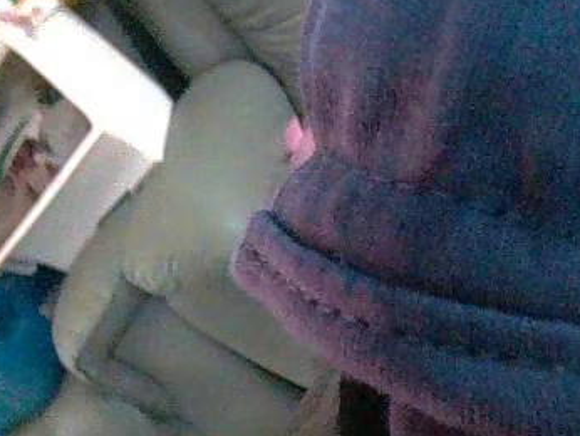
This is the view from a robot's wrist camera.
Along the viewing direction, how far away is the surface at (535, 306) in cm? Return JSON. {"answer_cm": 5.6}
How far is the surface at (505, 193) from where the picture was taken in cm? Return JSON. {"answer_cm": 6.0}
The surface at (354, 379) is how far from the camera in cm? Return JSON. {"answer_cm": 6.7}
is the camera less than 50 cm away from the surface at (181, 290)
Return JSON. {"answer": false}
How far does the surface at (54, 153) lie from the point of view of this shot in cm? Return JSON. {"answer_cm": 113.6}
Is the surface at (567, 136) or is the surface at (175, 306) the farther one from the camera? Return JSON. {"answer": "surface at (175, 306)"}
